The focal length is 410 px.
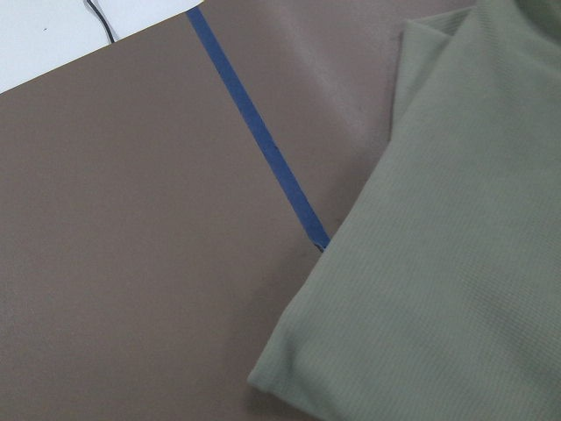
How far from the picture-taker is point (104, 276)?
0.24m

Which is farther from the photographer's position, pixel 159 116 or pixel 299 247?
pixel 159 116

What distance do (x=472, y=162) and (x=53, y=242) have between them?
259 millimetres

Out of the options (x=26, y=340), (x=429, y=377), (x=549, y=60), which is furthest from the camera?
(x=549, y=60)

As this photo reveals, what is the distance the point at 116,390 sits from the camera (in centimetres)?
22.0

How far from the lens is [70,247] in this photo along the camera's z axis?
0.25 meters

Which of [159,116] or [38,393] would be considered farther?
[159,116]

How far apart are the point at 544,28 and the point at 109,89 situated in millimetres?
300

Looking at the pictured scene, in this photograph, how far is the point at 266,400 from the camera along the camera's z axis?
0.698 feet

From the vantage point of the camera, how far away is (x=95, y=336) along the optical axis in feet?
0.76

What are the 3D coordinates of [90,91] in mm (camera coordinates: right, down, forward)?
(-133, -85, 284)

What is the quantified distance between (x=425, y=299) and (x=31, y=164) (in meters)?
0.26

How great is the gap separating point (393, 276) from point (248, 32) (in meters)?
0.20

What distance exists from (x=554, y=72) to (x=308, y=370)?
0.24m

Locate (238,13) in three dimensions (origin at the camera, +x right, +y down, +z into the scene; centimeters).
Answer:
(-3.1, -14.5, 29.7)

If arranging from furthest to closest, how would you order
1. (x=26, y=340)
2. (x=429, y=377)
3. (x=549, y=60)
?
(x=549, y=60)
(x=26, y=340)
(x=429, y=377)

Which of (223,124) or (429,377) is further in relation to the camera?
(223,124)

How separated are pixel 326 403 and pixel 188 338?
3.21 inches

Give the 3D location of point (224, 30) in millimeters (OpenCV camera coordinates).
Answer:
(-40, -131, 293)

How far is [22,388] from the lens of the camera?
224 mm

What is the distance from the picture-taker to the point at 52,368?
0.23 m

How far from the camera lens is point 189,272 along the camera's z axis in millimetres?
238

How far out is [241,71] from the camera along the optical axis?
28.0 centimetres
